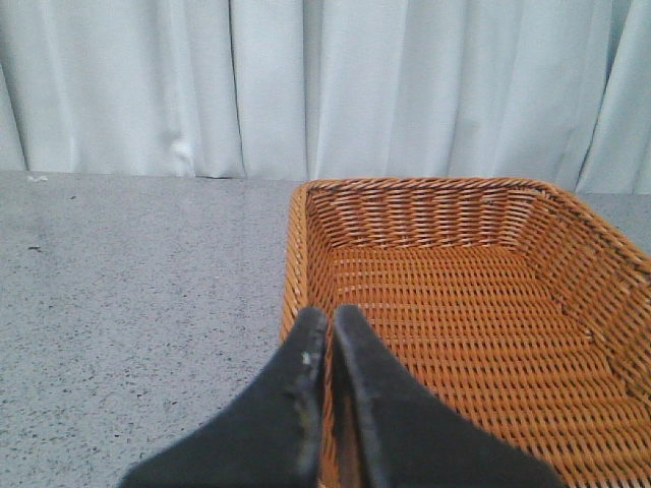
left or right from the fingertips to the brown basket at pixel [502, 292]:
right
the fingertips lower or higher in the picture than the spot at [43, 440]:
higher
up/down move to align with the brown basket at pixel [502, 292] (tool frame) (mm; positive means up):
-119
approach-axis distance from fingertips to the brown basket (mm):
256
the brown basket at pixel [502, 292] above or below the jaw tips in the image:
above
